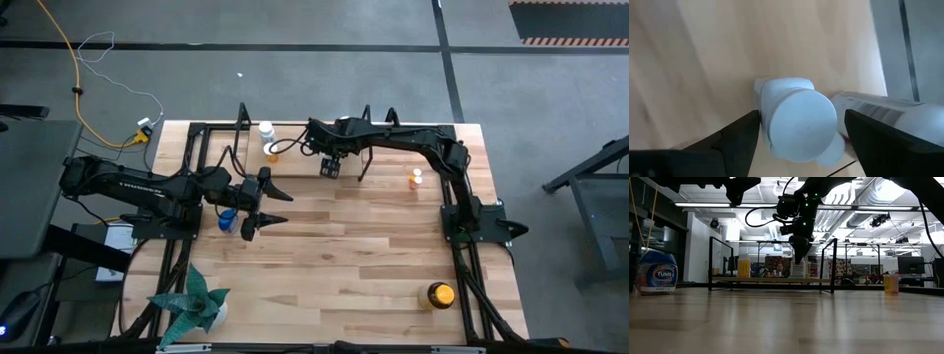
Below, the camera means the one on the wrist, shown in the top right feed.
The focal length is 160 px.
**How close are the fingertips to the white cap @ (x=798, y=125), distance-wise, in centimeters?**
2.4 centimeters

